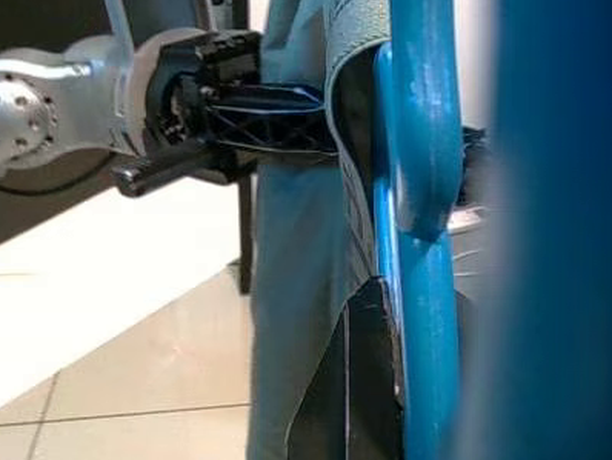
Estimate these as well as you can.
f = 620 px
Q1. how far is the spot at (120, 123) from the spot at (551, 23) in real life
A1. 0.239m

Q2. Is the gap between the camera and the spot at (236, 145) smaller than 0.4m? Return a boolean.
A2. True

Q3. i need the depth for the spot at (551, 23)
A3. 0.064m

